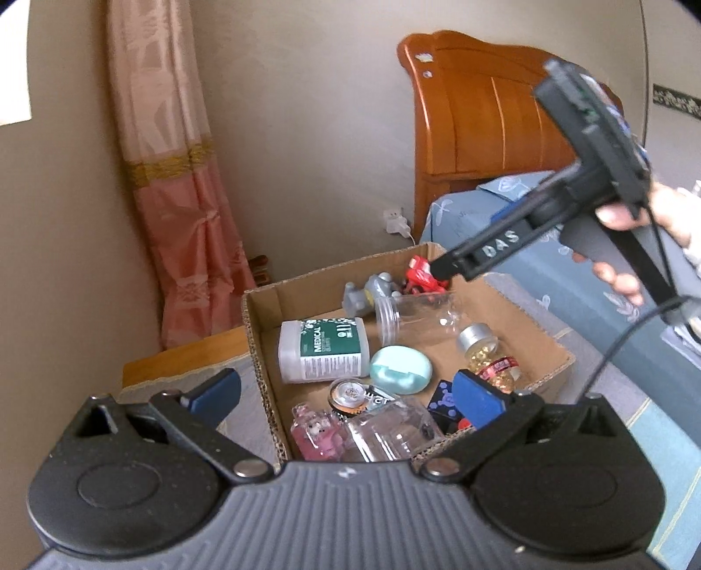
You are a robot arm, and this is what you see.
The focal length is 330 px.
Tell me the distance from the viewpoint to the spot at (521, 185). (in centimetres) No need to be exact.
96 cm
How much is the distance from the spot at (592, 290) to the spot at (449, 377)? (in centimetres) No need to be exact.
57 cm
please estimate depth for the spot at (592, 290)
(in centimetres) No need to be exact.
61 cm
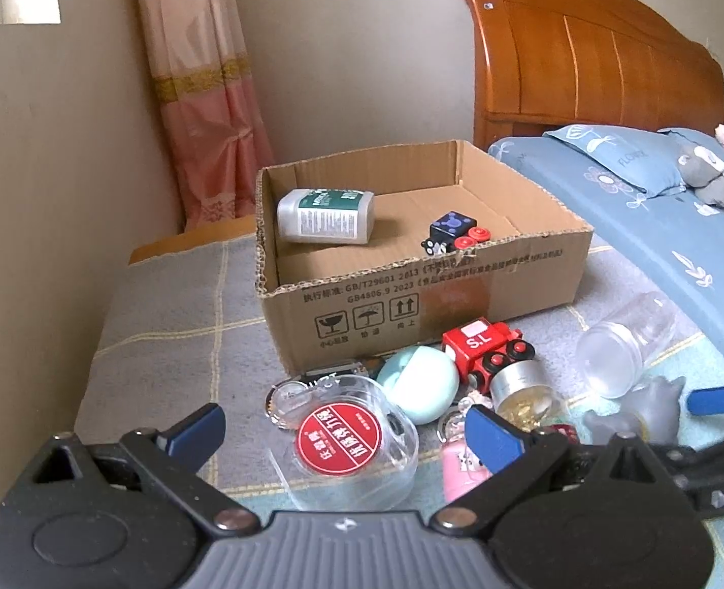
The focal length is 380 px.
Tell me the distance from the viewpoint to the spot at (175, 16). (in centimetres) No need to be exact.
55 cm
How much is the distance from the spot at (144, 154) to the spot at (543, 486)? (in centimetres) No need to be exact.
83 cm
please estimate depth for the spot at (401, 119)
(in centimetres) No need to be exact.
118 cm
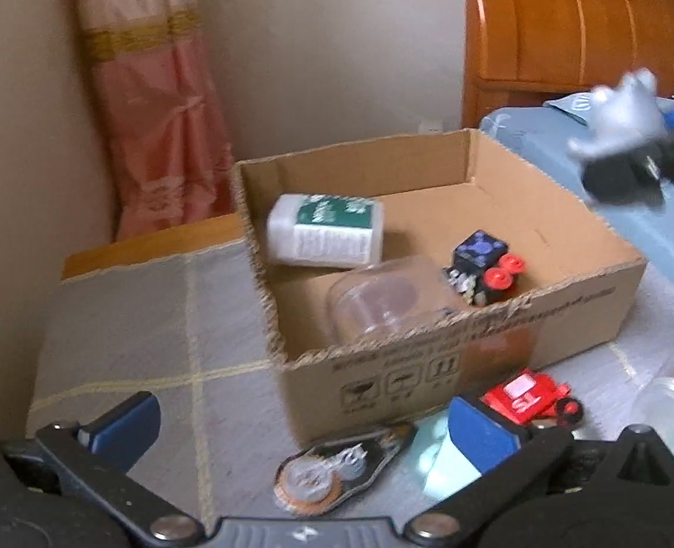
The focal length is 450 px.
Tell me the distance from the viewpoint to the spot at (8, 168). (in centimetres) No need to be exact.
38 cm
How much is the distance from the spot at (436, 19) to the spot at (39, 375)? (in centimetres) No need to be exact.
125 cm
please estimate depth for the spot at (436, 19)
(in centimetres) No need to be exact.
109 cm
